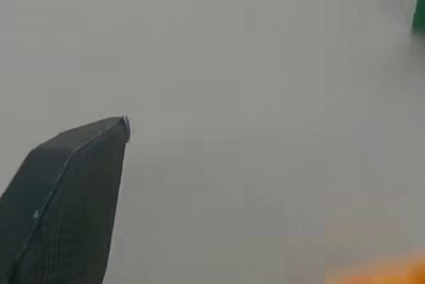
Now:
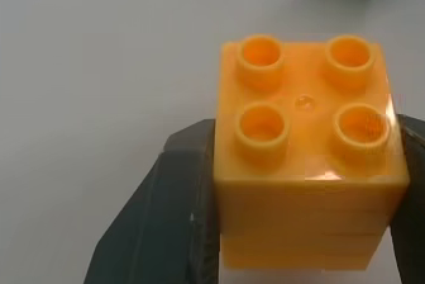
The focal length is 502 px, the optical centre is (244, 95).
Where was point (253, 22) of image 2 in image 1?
[369, 72]
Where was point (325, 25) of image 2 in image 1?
out of view
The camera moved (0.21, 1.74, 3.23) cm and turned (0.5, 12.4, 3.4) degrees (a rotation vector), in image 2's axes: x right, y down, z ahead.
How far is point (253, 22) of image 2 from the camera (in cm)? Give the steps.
Match in image 1: (369, 72)
Lens distortion: small
Corrected for the turn = (369, 72) rotated by (-0.5, -12.4, -3.4) degrees = (257, 73)
Parallax in y = 73 − 22 = 51 px
Pixels from centre = 73 − 95 = -22 px
Depth = (focal length × move down − pixels from centre × move ahead) / parallax = (502 × 1.74 − (-22) × 3.23) / 51 = (873.48 − (-71.06)) / 51 = 944.54 / 51 = 18.5 cm
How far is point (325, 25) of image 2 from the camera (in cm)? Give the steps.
Match in image 1: out of view, so can't triangulate
Depth by eye ≈ 18.2 cm
